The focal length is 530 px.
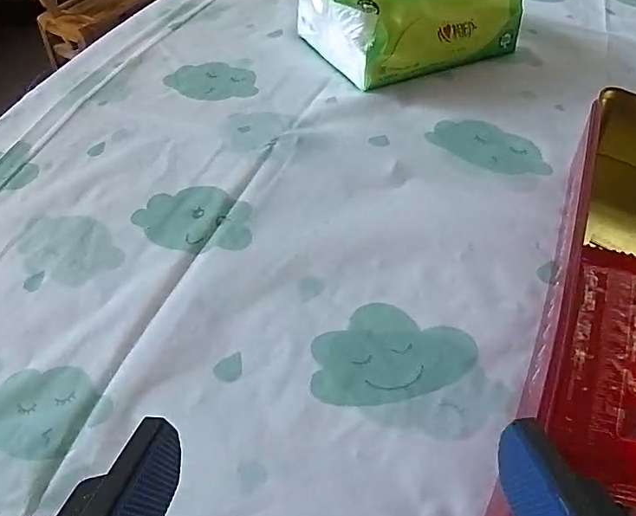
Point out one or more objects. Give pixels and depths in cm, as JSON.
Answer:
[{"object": "cloud-print tablecloth", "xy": [212, 305], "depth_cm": 22.7}, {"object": "red snack pack", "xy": [632, 383], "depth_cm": 15.5}, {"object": "green tissue pack", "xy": [412, 15], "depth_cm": 30.3}]

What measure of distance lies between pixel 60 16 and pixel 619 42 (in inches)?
51.72

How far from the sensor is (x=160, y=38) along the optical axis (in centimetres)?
38.8

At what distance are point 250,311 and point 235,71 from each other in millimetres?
196

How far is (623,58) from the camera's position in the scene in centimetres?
36.1

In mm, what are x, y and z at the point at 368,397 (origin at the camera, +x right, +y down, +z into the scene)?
(19, 53, 197)

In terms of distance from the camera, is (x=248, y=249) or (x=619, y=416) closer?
(x=619, y=416)

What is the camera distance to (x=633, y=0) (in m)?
0.447

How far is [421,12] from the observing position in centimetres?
30.4

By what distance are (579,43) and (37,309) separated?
1.381ft

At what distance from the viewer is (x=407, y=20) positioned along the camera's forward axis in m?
0.303

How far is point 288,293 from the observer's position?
0.229m

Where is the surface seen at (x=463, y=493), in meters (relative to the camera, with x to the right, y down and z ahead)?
(0.051, 0.083, 0.170)

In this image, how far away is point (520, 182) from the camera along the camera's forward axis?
26.8 centimetres

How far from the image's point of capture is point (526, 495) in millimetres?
91

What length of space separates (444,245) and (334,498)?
12.5cm

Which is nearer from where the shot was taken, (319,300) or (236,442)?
(236,442)

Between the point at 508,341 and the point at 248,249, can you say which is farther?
the point at 248,249
